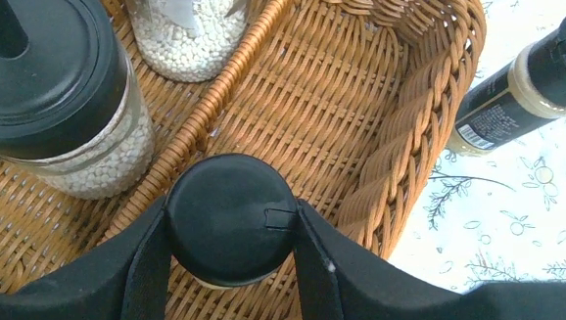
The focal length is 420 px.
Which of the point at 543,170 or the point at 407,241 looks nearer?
the point at 407,241

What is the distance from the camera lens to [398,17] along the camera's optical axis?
26.4 centimetres

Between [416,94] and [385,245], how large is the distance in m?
0.10

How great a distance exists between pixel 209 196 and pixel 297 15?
18.8 centimetres

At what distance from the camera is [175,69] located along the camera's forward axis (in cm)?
23.1

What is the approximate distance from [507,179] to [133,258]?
0.847 ft

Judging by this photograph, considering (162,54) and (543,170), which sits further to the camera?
(543,170)

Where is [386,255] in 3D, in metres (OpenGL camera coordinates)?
(0.043, -0.041, -0.185)

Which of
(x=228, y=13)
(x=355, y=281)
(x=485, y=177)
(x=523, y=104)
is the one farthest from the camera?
(x=485, y=177)

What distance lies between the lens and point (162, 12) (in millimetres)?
181

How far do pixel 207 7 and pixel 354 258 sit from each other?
0.434ft

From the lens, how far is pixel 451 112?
0.683 feet

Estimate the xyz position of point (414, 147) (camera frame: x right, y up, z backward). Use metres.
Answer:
(0.062, 0.006, -0.206)

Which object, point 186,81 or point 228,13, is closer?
point 228,13

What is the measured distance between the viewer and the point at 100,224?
21.9cm

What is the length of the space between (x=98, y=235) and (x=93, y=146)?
8.6cm

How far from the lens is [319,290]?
73mm

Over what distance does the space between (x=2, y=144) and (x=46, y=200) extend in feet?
0.35

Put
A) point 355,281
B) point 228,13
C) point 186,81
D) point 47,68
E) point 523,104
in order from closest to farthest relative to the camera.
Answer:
1. point 355,281
2. point 47,68
3. point 228,13
4. point 523,104
5. point 186,81

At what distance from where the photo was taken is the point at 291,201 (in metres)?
0.13

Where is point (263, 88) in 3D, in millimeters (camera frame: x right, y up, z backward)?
(-12, 44, -257)

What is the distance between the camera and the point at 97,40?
13.1 cm

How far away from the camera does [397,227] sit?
0.19 m
